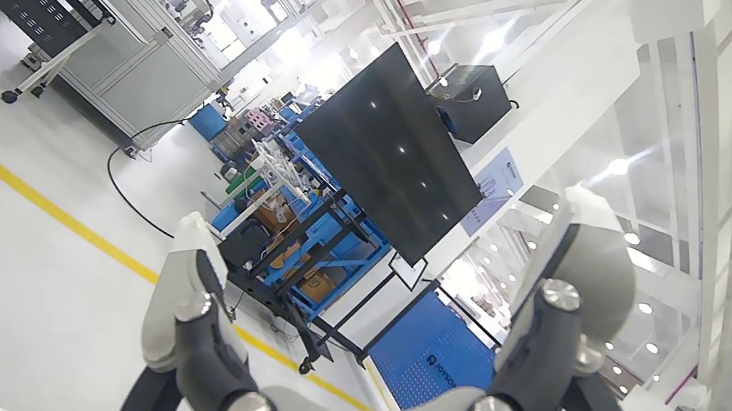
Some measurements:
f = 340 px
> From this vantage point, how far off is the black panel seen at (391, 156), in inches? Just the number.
87.0
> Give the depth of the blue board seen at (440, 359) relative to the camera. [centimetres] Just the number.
303.1
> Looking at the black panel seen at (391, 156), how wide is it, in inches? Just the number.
31.6
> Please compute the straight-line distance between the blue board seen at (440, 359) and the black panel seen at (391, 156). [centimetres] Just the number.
197.6
